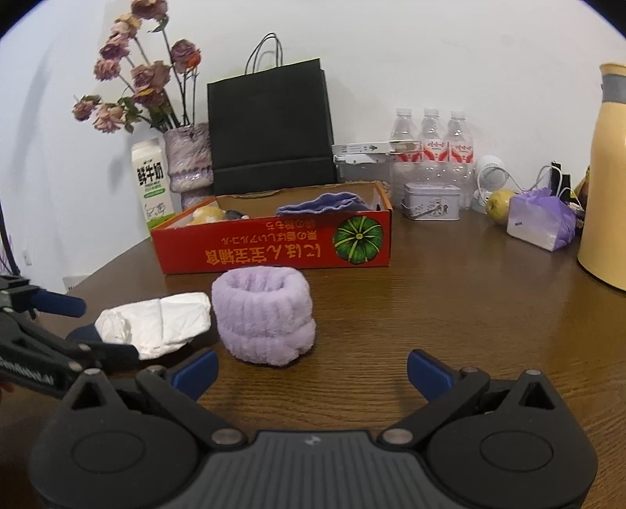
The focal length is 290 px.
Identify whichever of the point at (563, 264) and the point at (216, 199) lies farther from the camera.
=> the point at (216, 199)
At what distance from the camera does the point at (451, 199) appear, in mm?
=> 490 mm
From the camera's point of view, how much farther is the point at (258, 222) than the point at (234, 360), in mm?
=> 116 mm
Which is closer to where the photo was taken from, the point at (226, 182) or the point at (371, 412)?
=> the point at (371, 412)
